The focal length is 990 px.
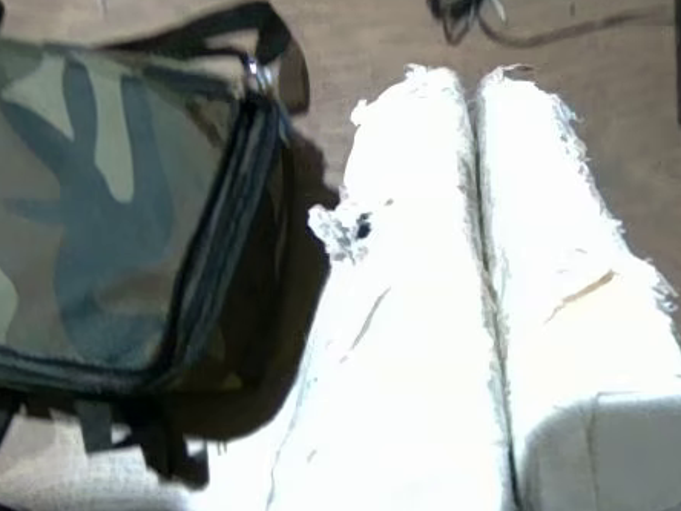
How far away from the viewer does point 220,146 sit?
1.931ft

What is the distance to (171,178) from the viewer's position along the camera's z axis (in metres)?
0.58

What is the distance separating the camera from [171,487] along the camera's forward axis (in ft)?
2.31

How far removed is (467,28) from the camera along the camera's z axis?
0.77 m

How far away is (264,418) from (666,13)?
1.443 feet

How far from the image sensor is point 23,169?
58.8 cm

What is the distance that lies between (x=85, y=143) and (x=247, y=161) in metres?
0.10

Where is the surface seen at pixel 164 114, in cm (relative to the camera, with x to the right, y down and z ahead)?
(-10.6, -8.5, 59.6)

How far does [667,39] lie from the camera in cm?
75.8

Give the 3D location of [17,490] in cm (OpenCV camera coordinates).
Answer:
(-22.5, 16.2, 71.7)

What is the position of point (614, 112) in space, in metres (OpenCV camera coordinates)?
(0.210, -0.110, 0.748)

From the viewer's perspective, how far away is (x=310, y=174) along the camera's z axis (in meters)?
0.76

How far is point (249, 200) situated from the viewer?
1.912 feet

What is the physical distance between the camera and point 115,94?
0.60 m
